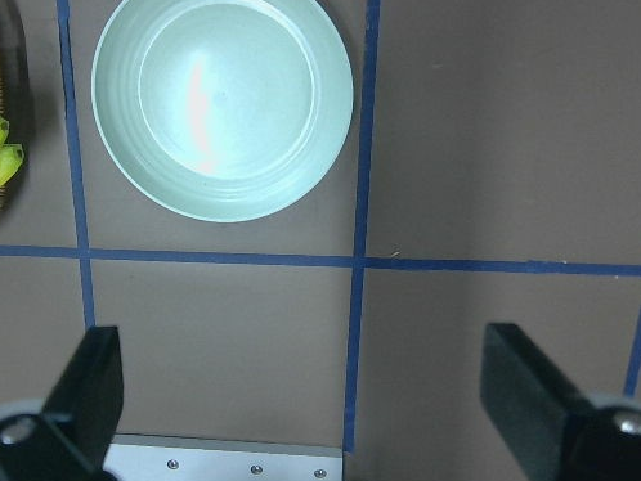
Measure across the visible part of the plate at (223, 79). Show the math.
Physical size ~ 19.8 cm
Edges: (92, 90), (352, 90)
Size in pixels = 352 - 92 = 260 px
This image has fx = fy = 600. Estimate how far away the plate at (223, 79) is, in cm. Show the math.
Distance from the camera = focal length * physical size / size in pixels = 600 * 19.8 / 260 = 45.7 cm
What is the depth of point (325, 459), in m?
0.559
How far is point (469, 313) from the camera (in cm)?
51.3
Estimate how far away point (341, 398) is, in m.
0.550
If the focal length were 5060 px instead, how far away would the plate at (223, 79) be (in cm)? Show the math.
Distance from the camera = focal length * physical size / size in pixels = 5060 * 19.8 / 260 = 385.3 cm
